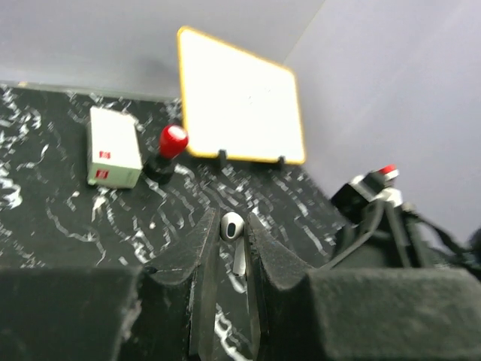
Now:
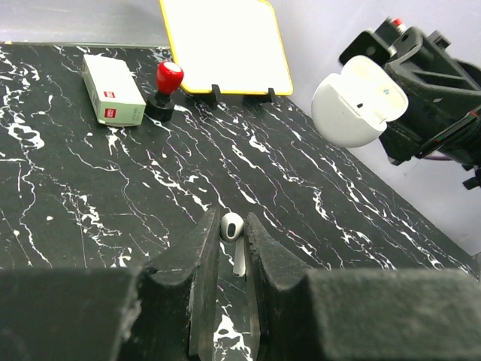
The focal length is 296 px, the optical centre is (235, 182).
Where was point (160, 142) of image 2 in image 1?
[151, 209]
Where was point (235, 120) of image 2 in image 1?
[239, 188]
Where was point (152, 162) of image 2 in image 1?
[137, 233]
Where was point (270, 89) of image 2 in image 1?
[281, 157]
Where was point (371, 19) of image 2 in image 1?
[392, 102]
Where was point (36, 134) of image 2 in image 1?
[15, 191]
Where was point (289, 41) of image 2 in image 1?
[307, 109]
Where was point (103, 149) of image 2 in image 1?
[85, 213]
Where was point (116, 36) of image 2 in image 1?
[132, 86]
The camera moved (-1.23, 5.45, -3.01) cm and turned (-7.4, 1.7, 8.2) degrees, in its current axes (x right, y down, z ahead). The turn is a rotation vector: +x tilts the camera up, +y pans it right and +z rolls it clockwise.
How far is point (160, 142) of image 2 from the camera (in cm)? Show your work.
In image 1: (151, 209)
Lens distortion: small
With the camera's turn undone = (151, 209) rotated by (7.4, -1.7, -8.2) degrees = (144, 183)
Disparity in y = 183 − 142 = 41 px
Pixels from centre = 183 − 182 = 1 px
Depth = (focal length × move down − pixels from centre × move ahead) ÷ disparity = (296 × 5.45 − 1 × (-3.01)) ÷ 41 = (1613.2 − (-3.01)) ÷ 41 = 1616.21 ÷ 41 = 39.4 cm
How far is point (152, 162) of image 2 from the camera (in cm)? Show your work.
In image 1: (137, 233)
Lens distortion: small
With the camera's turn undone = (137, 233) rotated by (7.4, -1.7, -8.2) degrees = (134, 209)
Disparity in y = 209 − 162 = 47 px
Pixels from centre = 209 − 182 = 27 px
Depth = (focal length × move down − pixels from centre × move ahead) ÷ disparity = (296 × 5.45 − 27 × (-3.01)) ÷ 47 = (1613.2 − (-81.27)) ÷ 47 = 1694.47 ÷ 47 = 36.1 cm
